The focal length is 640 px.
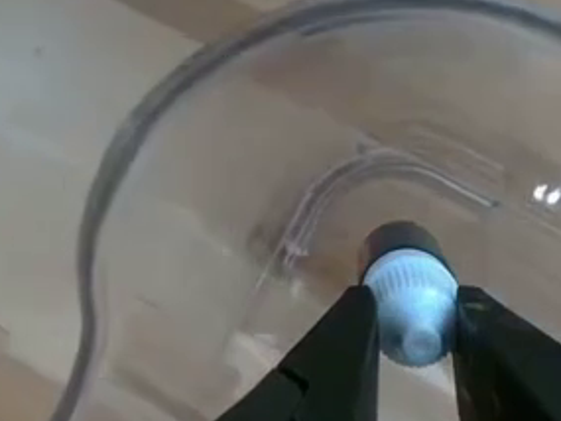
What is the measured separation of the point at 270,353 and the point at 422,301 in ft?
0.26

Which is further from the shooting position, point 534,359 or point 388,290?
point 388,290

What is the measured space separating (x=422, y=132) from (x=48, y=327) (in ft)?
0.37

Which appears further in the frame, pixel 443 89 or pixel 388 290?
pixel 443 89

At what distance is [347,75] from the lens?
0.532 feet

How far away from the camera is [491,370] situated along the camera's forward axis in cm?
7.8

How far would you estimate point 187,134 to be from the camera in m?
0.17

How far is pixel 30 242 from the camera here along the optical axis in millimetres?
179

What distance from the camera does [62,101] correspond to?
0.571 feet

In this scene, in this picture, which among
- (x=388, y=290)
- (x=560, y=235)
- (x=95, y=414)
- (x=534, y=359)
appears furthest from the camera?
(x=95, y=414)

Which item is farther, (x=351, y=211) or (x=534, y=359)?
(x=351, y=211)

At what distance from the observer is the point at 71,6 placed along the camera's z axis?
0.562ft

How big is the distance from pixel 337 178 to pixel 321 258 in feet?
0.07

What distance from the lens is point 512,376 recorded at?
7.1 centimetres

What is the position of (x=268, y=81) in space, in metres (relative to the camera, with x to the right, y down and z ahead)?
(-0.002, -0.033, 0.166)

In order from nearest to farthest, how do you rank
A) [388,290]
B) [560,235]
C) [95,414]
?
[388,290] < [560,235] < [95,414]

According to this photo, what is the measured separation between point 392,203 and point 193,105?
0.187ft

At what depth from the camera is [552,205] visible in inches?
6.17

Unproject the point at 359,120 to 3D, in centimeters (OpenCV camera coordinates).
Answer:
(2.1, -2.3, 16.3)

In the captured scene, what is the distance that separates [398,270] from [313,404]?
46mm

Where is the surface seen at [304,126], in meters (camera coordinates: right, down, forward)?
(0.007, -0.021, 0.165)

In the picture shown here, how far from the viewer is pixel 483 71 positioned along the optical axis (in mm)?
157

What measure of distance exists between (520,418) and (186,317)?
0.387ft
